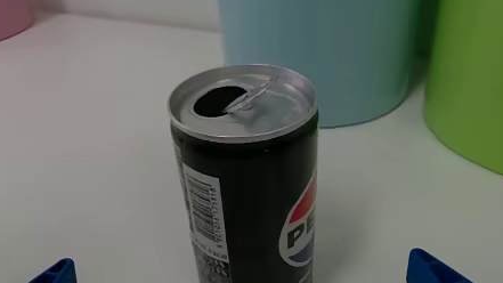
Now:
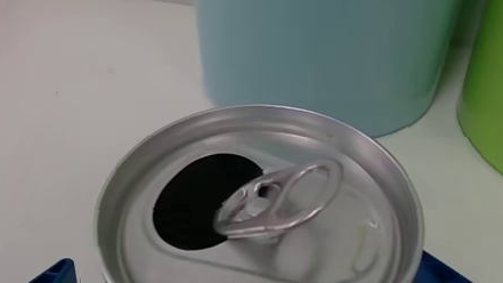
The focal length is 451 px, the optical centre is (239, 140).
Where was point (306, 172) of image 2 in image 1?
[266, 89]
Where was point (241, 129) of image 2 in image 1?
[238, 76]
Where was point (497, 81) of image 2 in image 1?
[438, 79]
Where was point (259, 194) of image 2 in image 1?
[244, 99]
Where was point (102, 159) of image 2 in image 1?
[151, 138]
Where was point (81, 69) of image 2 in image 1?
[133, 80]
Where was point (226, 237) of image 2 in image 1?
[226, 114]
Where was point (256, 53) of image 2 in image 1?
[263, 60]
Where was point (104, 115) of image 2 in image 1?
[151, 111]
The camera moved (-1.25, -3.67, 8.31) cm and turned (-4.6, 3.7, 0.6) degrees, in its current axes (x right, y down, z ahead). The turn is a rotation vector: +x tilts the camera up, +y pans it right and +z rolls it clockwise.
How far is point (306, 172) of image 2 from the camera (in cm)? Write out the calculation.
Same point in image 1: (266, 89)
Lens distortion: small
Without the rotation = (266, 89) rotated by (4.6, -3.7, -0.6) degrees = (236, 52)
Disparity in y = 52 − 172 = -120 px
Pixels from centre = 52 − 140 = -88 px
Depth = (focal length × move down − pixels from centre × move ahead) ÷ disparity = (451 × (-3.67) − (-88) × 8.31) ÷ (-120) = (-1655.17 − (-731.28)) ÷ (-120) = -923.89 ÷ (-120) = 7.7 cm
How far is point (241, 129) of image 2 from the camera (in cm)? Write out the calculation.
Same point in image 1: (238, 76)
Lens distortion: small
Without the rotation = (238, 76) rotated by (4.6, -3.7, -0.6) degrees = (208, 39)
Disparity in y = 39 − 129 = -90 px
Pixels from centre = 39 − 140 = -101 px
Depth = (focal length × move down − pixels from centre × move ahead) ÷ disparity = (451 × (-3.67) − (-101) × 8.31) ÷ (-90) = (-1655.17 − (-839.31)) ÷ (-90) = -815.86 ÷ (-90) = 9.1 cm
